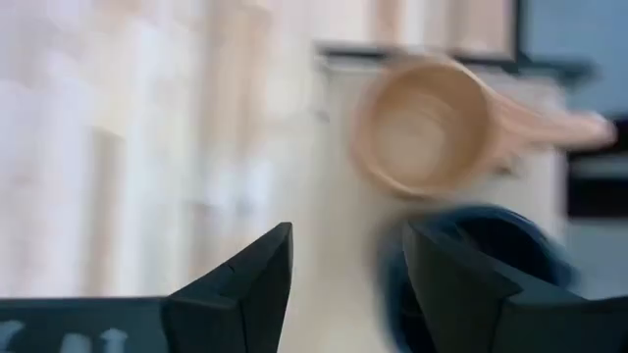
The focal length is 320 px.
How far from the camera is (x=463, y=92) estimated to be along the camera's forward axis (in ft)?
0.684

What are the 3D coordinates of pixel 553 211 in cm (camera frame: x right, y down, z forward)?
(30.0, 4.0, 39.9)

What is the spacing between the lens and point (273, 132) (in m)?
0.405

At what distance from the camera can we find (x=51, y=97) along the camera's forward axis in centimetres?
40.7

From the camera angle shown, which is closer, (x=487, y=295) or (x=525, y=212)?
(x=487, y=295)

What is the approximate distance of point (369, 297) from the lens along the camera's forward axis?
0.397 metres

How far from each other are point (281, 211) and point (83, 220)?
0.827ft

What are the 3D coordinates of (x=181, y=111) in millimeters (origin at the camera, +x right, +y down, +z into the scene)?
(-175, -88, 406)

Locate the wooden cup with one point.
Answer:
(422, 137)

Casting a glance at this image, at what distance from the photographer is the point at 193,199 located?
0.402 meters

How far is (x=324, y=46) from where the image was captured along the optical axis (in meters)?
0.409

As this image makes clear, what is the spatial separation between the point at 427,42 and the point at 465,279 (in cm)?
40.9

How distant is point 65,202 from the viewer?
1.317 feet

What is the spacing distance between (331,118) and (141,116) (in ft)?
0.798

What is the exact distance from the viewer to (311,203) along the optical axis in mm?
401

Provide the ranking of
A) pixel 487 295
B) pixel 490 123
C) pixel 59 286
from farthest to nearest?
pixel 59 286 → pixel 490 123 → pixel 487 295

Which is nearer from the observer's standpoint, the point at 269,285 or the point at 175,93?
the point at 269,285

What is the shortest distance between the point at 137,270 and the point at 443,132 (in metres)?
0.389
